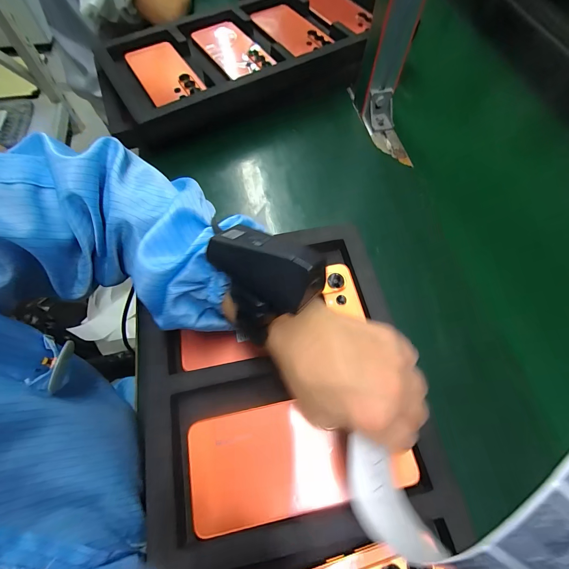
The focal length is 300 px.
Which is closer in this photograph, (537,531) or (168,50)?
(537,531)

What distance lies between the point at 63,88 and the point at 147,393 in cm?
163.2

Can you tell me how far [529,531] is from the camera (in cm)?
11.6

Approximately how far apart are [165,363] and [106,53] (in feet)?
1.590

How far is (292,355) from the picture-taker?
0.616 ft

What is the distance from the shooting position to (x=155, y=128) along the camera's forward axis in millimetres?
410

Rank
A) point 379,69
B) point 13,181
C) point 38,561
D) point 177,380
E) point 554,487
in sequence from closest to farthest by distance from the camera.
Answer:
point 554,487
point 38,561
point 13,181
point 177,380
point 379,69

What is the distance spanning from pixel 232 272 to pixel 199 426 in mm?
146

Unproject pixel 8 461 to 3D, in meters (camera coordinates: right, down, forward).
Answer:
(-0.158, 0.102, 0.171)

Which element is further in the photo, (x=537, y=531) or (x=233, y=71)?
(x=233, y=71)

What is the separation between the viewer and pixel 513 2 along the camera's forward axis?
0.961 m

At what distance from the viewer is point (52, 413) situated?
194mm

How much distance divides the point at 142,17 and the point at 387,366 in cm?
73.3

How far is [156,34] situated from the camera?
46.9 cm

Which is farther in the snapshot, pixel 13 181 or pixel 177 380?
pixel 177 380

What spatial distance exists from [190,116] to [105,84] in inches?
6.68

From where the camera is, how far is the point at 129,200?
0.688ft

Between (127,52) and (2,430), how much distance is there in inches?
21.39

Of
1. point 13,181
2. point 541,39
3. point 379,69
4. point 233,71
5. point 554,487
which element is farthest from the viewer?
point 541,39

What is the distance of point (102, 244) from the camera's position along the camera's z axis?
0.227m

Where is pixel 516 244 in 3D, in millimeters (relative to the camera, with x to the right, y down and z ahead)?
(700, -122, 902)

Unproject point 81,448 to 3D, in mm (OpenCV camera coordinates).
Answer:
(-137, 110, 201)

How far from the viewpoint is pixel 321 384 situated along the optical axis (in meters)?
0.183
